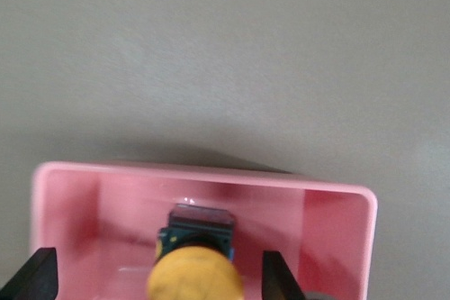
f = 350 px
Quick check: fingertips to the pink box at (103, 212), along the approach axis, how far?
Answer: Approximately 2.1 inches.
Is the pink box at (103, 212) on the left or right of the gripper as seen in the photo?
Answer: Left, that's it.
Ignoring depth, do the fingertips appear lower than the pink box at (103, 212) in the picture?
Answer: Yes.
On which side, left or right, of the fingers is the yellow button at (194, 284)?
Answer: Easy: right.
